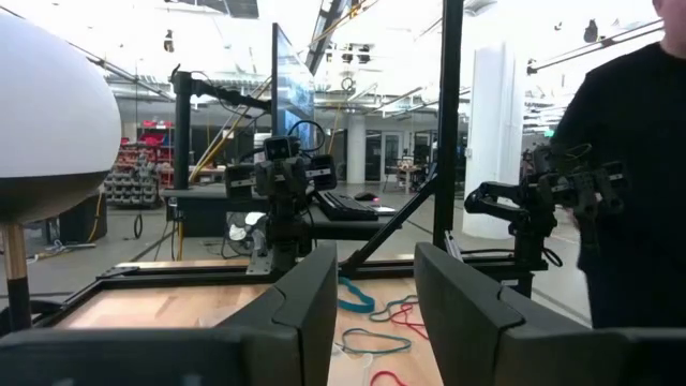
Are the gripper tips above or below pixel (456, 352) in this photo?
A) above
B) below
A
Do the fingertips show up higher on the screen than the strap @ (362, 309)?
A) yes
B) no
A
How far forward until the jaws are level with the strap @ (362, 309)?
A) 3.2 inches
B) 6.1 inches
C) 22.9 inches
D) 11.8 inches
D
